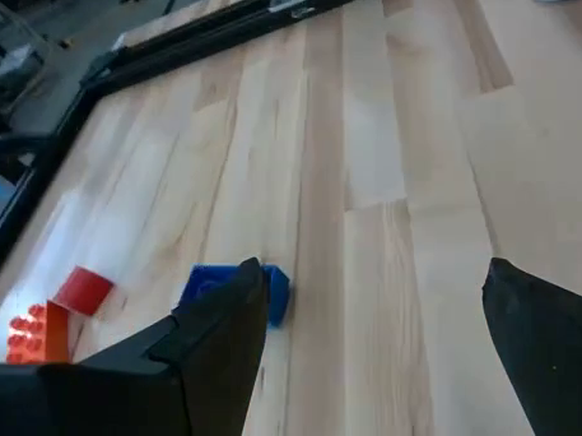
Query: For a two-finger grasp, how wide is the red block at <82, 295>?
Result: Approx. 0.031 meters
